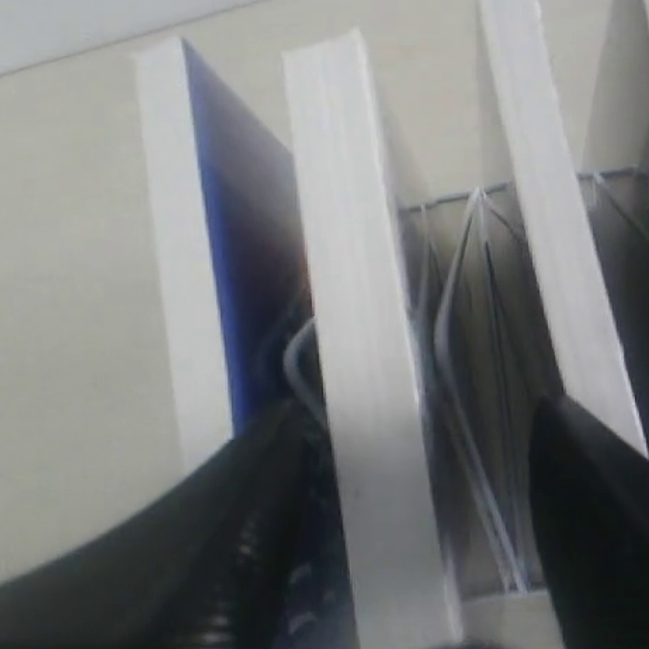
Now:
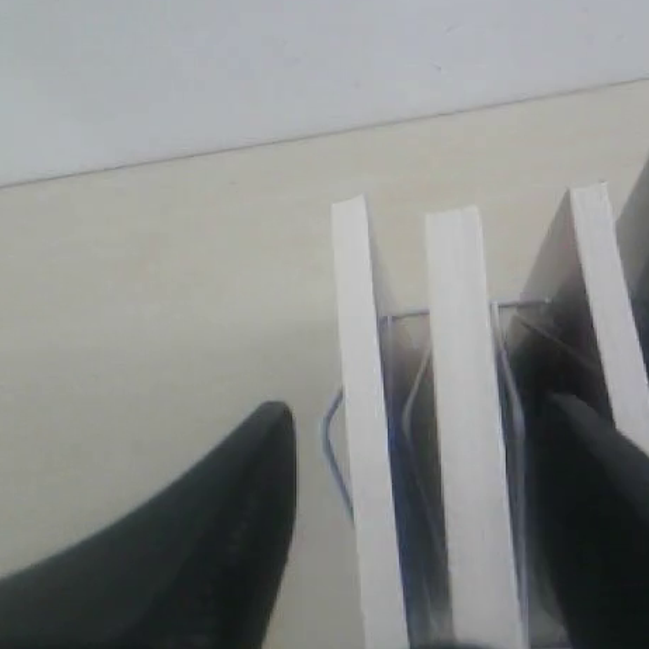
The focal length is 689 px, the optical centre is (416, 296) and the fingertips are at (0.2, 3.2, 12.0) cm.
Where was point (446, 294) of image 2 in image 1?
[317, 173]
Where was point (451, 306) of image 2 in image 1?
[329, 193]
